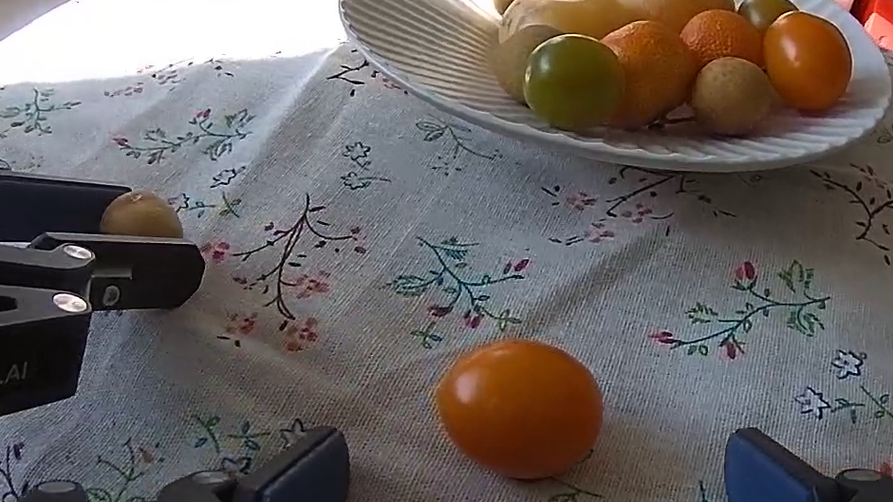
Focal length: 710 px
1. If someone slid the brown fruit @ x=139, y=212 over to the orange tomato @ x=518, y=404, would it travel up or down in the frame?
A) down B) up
A
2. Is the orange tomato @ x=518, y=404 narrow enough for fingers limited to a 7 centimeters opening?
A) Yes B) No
A
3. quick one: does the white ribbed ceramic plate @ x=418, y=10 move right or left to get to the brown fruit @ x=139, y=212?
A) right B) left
B
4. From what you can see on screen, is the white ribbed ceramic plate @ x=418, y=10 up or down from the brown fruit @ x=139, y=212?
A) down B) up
B
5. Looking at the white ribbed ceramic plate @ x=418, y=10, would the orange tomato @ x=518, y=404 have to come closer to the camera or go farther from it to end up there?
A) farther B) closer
A
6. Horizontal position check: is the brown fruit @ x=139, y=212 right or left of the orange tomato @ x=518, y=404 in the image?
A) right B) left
B
